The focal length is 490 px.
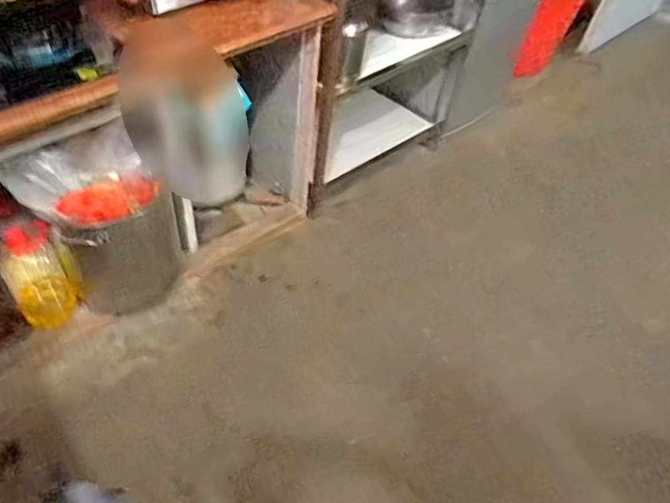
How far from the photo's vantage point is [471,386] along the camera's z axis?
4.872 ft

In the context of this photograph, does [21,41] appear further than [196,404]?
No

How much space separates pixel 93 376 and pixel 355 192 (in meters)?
1.250

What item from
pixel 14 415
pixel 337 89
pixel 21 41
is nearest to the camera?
pixel 21 41

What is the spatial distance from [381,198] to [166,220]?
0.873 m

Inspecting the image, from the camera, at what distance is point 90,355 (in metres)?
1.410

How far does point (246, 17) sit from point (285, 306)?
93.1 centimetres

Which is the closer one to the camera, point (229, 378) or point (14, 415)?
point (14, 415)

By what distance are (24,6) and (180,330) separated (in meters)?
0.997

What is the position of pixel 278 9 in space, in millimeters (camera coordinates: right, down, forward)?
(-165, -683, 1397)

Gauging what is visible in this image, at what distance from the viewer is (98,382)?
1.407 metres

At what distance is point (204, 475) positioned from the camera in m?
1.361

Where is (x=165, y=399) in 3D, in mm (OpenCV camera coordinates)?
(-526, 462, 1468)

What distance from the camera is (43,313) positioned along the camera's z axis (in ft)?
4.384

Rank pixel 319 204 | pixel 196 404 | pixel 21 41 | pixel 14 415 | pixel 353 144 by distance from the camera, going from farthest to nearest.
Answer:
pixel 353 144
pixel 319 204
pixel 196 404
pixel 14 415
pixel 21 41

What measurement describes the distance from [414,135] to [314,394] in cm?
130.8

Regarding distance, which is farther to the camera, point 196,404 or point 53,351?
point 196,404

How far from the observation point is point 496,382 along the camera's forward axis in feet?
4.879

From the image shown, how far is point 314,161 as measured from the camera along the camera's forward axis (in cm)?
178.7

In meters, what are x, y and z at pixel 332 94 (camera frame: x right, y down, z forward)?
(-0.016, -0.506, 1.623)

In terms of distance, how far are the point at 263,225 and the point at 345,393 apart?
653 millimetres

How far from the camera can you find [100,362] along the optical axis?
142.3 cm

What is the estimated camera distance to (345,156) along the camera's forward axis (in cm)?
245.2
